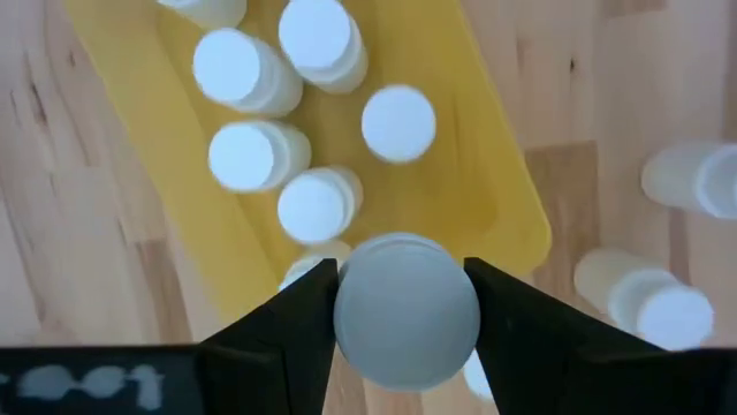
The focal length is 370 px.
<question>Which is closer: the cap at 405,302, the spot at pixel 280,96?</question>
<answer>cap at 405,302</answer>
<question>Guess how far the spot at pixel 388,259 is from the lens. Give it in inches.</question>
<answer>3.5</answer>
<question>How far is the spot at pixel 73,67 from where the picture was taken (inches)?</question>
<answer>10.6</answer>
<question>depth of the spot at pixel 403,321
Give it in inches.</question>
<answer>3.5</answer>
